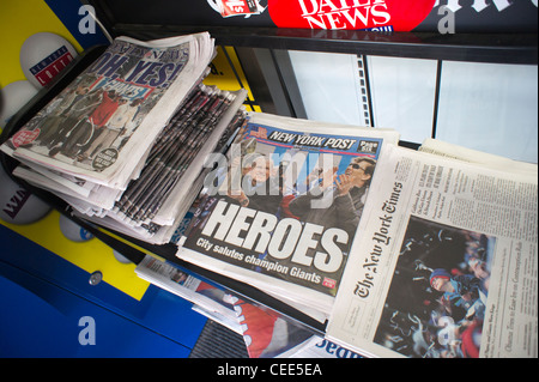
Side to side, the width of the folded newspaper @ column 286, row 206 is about 289 millimetres.
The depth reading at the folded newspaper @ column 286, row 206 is 702 millimetres.
